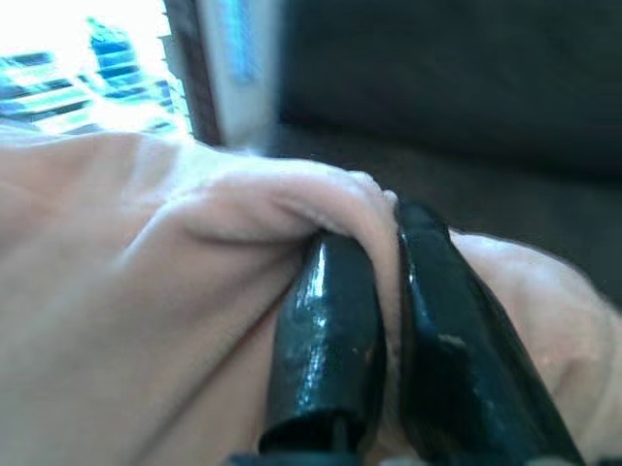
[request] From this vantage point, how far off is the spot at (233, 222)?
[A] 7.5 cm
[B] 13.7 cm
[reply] A
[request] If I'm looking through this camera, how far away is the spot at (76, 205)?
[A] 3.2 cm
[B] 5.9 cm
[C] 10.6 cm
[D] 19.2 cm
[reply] C
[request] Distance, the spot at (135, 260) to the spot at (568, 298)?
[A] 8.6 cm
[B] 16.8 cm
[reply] A
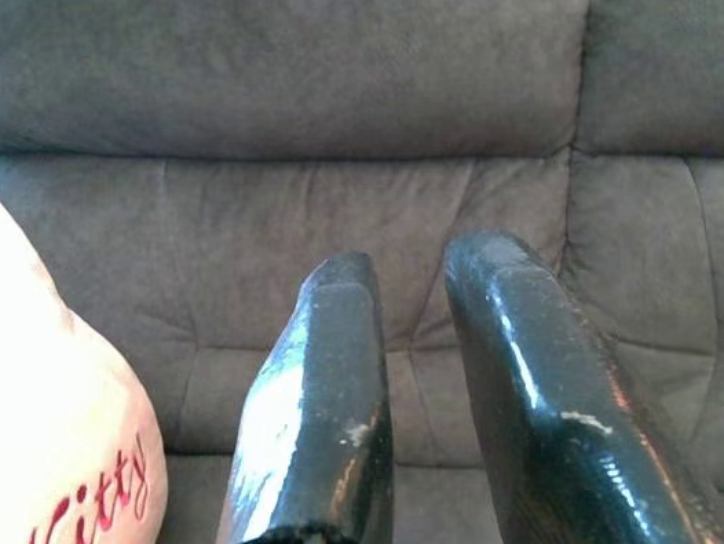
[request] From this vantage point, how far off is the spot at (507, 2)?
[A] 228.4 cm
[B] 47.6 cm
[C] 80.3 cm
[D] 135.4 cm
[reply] B
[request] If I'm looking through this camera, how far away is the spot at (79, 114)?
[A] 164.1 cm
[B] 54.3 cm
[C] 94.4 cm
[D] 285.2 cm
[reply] B
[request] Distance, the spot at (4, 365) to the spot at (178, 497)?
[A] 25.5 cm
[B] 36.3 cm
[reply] A
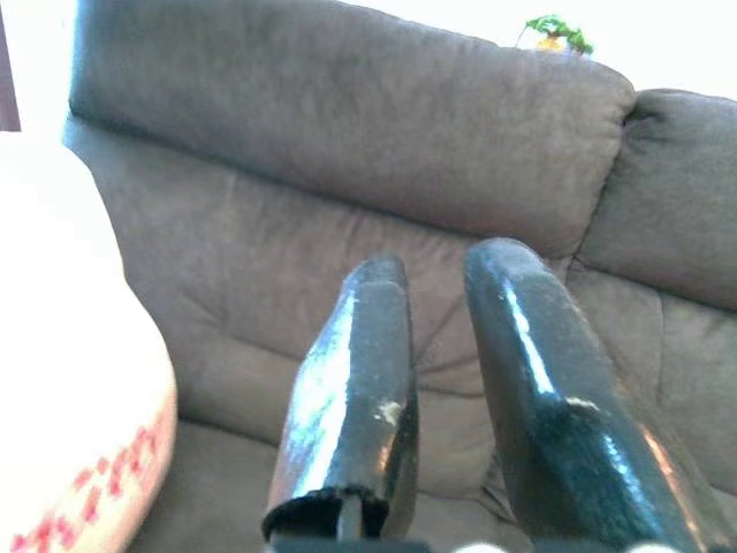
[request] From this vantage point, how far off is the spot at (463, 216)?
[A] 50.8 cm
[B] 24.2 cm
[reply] A
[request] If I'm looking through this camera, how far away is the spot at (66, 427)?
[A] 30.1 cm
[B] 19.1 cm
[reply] A
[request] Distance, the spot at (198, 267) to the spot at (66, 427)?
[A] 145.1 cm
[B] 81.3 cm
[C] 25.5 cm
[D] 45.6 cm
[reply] C
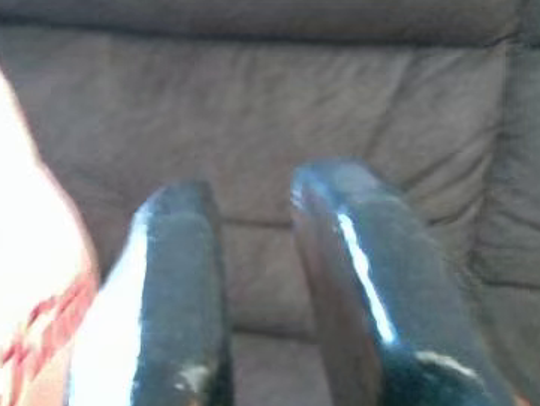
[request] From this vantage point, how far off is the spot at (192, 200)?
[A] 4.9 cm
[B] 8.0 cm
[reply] B
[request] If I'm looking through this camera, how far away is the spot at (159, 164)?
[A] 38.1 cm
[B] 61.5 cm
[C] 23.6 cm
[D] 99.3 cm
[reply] B
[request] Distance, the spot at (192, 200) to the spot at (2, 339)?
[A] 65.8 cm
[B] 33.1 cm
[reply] B
